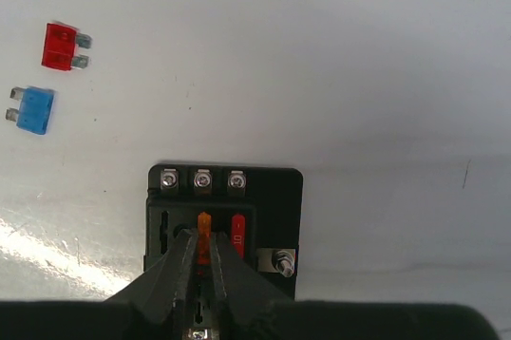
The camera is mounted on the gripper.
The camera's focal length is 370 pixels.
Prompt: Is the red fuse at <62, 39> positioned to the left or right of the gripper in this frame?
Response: left

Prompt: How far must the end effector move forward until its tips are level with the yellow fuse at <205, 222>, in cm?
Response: 1.2

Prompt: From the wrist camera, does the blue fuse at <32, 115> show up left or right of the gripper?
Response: left

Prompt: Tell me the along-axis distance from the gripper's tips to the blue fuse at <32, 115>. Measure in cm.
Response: 5.4

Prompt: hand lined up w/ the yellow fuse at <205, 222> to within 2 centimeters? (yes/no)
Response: Yes

